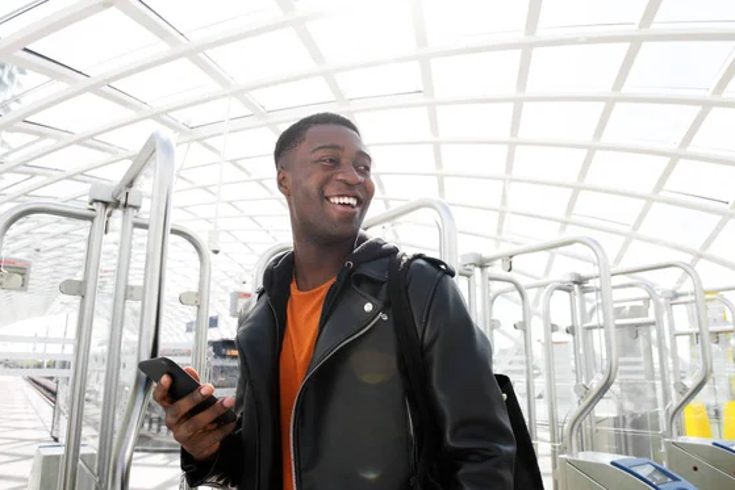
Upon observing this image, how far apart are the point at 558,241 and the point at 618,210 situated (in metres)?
14.4

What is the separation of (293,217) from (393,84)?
11089 millimetres

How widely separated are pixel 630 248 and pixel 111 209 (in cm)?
1789

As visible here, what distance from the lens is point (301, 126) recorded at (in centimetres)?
153

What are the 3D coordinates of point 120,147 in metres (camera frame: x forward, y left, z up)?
(13.52, 6.43, 2.53)

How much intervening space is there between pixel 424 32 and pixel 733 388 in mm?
7703

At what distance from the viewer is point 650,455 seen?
665cm

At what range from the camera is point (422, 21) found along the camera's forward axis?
958 centimetres

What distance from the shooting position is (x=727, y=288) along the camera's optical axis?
5747 mm

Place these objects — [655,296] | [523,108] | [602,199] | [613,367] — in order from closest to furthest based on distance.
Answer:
[613,367] < [655,296] < [523,108] < [602,199]

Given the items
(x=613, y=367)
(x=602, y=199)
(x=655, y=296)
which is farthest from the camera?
(x=602, y=199)

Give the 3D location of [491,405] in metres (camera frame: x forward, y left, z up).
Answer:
(1.03, -0.24, -0.32)

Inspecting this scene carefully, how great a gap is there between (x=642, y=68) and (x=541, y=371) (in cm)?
675

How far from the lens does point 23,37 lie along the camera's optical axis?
28.2ft

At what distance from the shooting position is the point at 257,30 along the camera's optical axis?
929cm

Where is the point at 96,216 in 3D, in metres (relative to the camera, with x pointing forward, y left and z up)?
(2.32, 1.21, 0.13)

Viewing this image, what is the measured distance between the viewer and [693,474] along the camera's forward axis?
4623 mm

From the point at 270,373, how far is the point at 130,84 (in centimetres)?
1145

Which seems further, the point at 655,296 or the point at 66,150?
the point at 66,150

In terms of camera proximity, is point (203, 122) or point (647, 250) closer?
point (203, 122)

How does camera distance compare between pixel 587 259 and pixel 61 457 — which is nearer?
pixel 61 457

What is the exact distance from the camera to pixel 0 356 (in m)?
2.59

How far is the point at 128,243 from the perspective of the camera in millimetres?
2222
